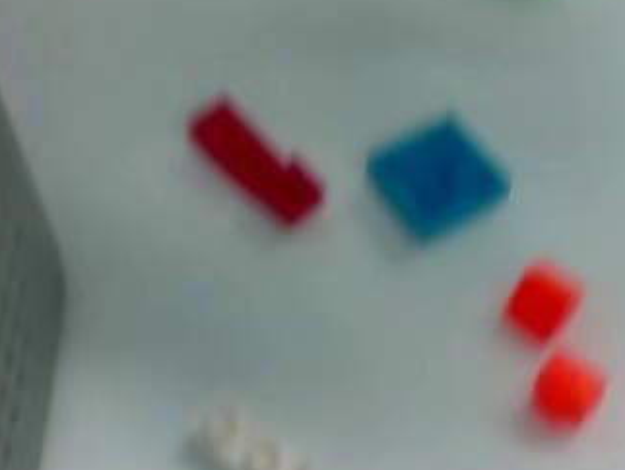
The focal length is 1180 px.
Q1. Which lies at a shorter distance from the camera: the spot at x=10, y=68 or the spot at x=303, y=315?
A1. the spot at x=303, y=315

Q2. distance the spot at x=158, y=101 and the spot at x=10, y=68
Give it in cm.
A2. ~5.5cm

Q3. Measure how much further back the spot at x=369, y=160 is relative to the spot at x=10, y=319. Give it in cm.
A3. ~7.6cm

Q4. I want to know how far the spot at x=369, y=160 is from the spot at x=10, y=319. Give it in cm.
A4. ~12.6cm

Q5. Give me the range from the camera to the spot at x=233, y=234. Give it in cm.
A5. ~36.3cm

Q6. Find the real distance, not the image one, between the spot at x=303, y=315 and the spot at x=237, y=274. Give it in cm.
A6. ~2.5cm

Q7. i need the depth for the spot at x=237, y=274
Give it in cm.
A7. ~35.4cm

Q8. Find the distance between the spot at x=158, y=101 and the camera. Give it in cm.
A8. ~39.5cm

